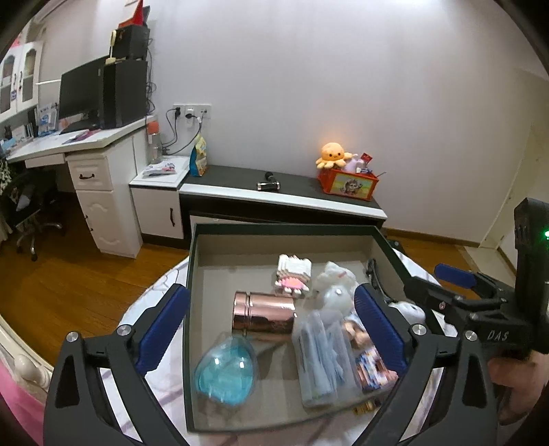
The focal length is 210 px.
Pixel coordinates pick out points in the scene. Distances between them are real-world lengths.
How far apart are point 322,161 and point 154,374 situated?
3.981 feet

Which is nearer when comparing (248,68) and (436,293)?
(436,293)

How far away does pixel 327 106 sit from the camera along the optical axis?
107.8cm

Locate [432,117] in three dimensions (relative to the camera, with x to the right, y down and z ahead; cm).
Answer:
(118.1, -78.3, 104.2)

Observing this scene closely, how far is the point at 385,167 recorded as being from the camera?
1.306 metres

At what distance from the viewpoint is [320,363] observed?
14.9cm

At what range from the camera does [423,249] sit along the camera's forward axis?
5.254ft

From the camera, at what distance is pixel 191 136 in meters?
1.153

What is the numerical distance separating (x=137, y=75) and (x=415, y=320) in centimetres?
139.6

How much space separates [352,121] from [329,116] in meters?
0.154

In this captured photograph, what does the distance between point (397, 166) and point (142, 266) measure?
1.818 metres

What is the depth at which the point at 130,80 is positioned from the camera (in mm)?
724

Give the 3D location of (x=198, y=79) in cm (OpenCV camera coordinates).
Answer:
(-40.6, -84.4, 95.8)

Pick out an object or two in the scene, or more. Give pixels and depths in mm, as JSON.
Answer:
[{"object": "red box", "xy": [348, 183], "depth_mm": 1158}, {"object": "low cabinet", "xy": [285, 201], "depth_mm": 1051}]

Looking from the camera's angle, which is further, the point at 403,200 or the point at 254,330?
the point at 403,200

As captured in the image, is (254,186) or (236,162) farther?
(236,162)

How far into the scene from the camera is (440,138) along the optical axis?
1.128 m

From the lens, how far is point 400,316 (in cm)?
7.4
